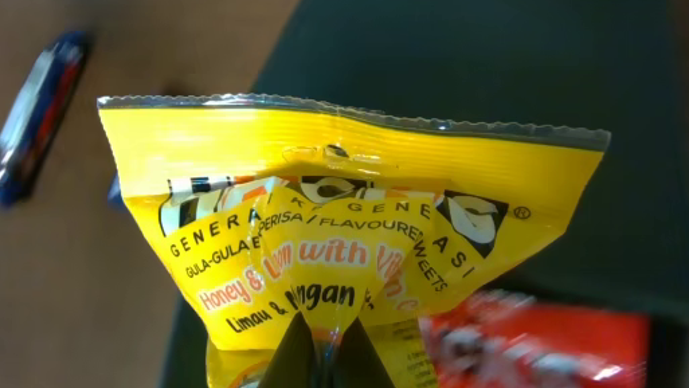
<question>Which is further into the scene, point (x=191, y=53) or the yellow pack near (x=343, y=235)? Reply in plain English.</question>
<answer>That would be point (x=191, y=53).</answer>
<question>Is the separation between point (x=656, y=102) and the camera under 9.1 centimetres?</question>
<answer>No</answer>
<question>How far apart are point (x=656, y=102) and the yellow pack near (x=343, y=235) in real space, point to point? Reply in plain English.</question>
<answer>Around 20.6 centimetres, point to point.</answer>
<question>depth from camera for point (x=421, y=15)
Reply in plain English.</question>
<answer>It's 25.5 centimetres away.</answer>
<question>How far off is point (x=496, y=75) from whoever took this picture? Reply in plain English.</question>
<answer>I'd say 23.3 centimetres.</answer>
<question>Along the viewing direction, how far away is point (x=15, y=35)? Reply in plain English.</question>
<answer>Somewhere near 34.6 centimetres.</answer>
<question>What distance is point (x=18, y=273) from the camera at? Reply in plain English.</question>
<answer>Its depth is about 31.4 centimetres.</answer>
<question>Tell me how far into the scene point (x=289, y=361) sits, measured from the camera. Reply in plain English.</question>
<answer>Approximately 7.2 centimetres.</answer>
